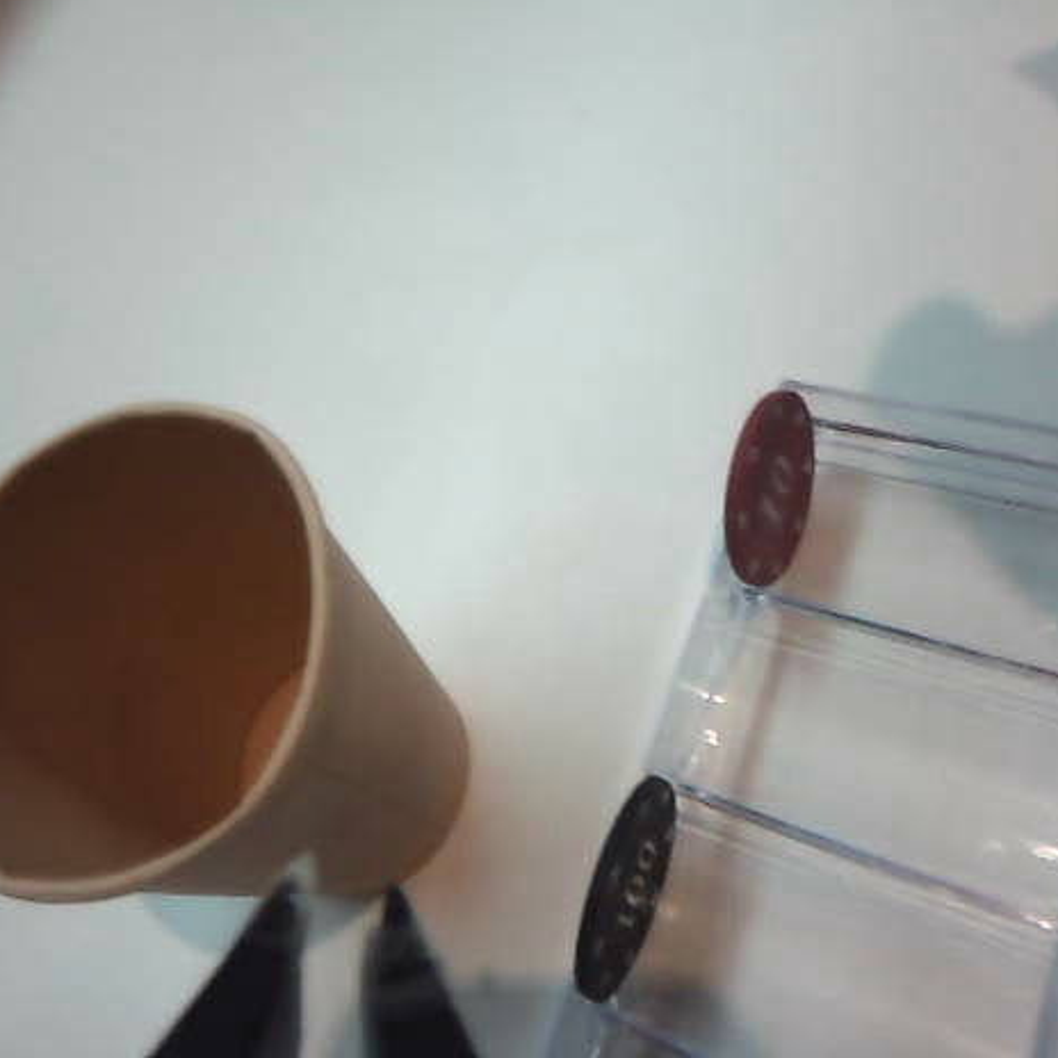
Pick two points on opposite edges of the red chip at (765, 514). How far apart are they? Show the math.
Physical size ≈ 3.8 cm
Edge pixels: (755, 585), (783, 391)
Size in the image = √((783 - 755)² + (585 - 391)²) = 196 px
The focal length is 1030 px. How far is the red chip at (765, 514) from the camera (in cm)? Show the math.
Depth = focal length × physical size / size in the image = 1030 × 3.8 / 196 = 20.0 cm
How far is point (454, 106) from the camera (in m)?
0.31
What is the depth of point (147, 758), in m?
0.20
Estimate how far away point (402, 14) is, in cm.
33.8
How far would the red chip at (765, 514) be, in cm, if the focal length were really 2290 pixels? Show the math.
Depth = focal length × physical size / size in the image = 2290 × 3.8 / 196 = 44.4 cm
